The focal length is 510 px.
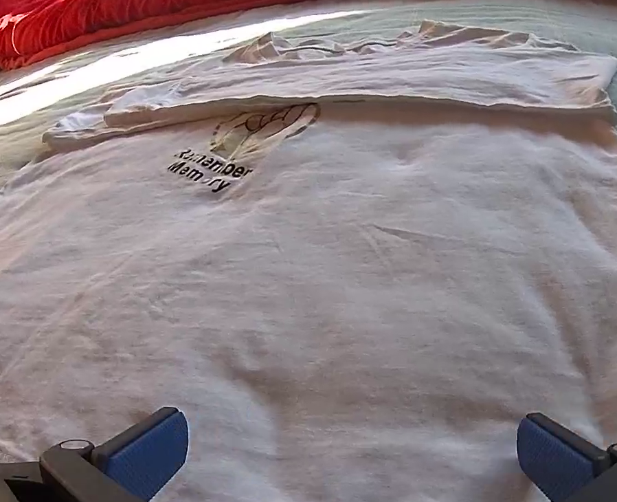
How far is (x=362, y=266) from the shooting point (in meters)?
0.212

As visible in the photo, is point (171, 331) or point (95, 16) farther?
point (95, 16)

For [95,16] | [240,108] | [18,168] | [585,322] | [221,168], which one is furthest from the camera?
[95,16]

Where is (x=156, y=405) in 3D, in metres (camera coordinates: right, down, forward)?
(-0.056, 0.055, 0.176)

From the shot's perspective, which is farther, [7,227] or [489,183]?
[7,227]

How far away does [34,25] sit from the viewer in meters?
0.985

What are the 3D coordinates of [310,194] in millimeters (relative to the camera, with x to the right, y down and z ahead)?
(1, -29, 263)

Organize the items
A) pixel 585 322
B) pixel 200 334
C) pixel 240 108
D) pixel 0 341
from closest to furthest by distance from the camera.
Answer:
pixel 585 322
pixel 200 334
pixel 0 341
pixel 240 108

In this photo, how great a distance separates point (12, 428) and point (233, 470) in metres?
0.105

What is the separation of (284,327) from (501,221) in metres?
0.106

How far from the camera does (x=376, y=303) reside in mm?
195

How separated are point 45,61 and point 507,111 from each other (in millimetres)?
1026

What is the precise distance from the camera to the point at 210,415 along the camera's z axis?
0.169m

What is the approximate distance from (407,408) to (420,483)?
2.7 cm

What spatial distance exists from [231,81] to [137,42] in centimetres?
47.3

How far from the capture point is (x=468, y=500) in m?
0.130

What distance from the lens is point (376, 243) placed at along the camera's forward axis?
0.221m

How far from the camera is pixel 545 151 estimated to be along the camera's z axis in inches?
9.95

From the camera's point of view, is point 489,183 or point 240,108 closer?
point 489,183

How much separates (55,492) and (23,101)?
2.522 ft

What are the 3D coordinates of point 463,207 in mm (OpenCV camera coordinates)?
(71, -21, 228)

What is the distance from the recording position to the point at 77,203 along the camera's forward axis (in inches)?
12.57

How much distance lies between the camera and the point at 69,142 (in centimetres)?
41.7
